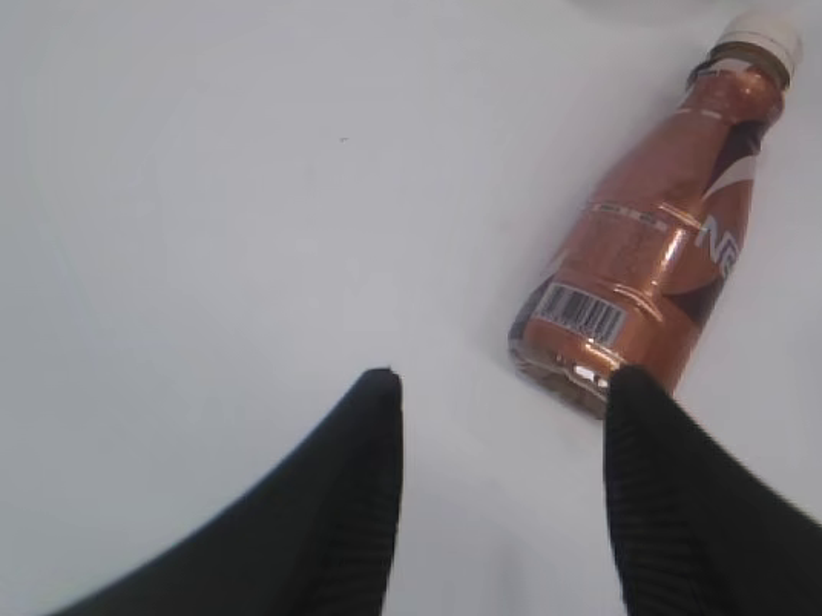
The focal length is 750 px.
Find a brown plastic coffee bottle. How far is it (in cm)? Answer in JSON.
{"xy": [638, 271], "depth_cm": 23.9}
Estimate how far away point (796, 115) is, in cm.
32.5
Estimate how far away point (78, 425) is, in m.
0.267
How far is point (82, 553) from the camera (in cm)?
25.4
